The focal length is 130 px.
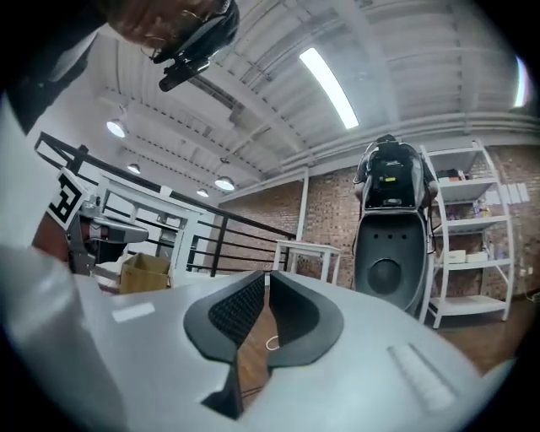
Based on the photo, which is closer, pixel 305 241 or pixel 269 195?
pixel 305 241

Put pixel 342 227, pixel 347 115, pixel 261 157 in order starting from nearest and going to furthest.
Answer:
pixel 347 115 < pixel 342 227 < pixel 261 157

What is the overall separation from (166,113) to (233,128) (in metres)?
2.27

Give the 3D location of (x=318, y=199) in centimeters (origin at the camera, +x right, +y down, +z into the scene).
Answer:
(113.3, -30.8, 276.7)

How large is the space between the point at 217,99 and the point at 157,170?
522.6 cm

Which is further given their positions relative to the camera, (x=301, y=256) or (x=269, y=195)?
(x=269, y=195)

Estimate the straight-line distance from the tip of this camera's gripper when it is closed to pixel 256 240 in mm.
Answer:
3941

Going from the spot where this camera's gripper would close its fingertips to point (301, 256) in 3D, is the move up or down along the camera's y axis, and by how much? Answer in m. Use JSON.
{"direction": "down", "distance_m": 0.892}

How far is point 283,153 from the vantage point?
11.289 feet

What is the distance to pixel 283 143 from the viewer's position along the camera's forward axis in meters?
3.09

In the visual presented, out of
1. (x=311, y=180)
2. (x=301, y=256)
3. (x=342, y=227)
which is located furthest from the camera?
(x=311, y=180)

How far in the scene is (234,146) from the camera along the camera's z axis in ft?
11.99

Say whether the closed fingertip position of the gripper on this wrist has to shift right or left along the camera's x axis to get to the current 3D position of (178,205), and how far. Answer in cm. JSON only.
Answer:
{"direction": "left", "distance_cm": 45.2}

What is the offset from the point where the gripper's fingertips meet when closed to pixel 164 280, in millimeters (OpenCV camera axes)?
(-691, 399, 549)

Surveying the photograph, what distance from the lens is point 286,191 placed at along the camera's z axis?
3672mm

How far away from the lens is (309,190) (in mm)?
3042

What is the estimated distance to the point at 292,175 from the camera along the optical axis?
3571 millimetres

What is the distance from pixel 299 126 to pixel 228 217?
2.49 m

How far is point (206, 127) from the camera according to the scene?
3.08m

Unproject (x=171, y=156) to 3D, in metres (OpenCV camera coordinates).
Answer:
(-4.077, -2.393, 4.376)

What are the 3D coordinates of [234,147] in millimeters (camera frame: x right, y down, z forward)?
(-972, -1924, 3422)

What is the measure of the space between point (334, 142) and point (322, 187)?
1.04 m

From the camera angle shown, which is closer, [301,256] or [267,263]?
[301,256]

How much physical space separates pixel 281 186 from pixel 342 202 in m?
1.99

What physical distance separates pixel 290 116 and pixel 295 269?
3.25 metres

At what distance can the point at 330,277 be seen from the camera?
2.04 metres

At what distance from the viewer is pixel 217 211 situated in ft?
5.65
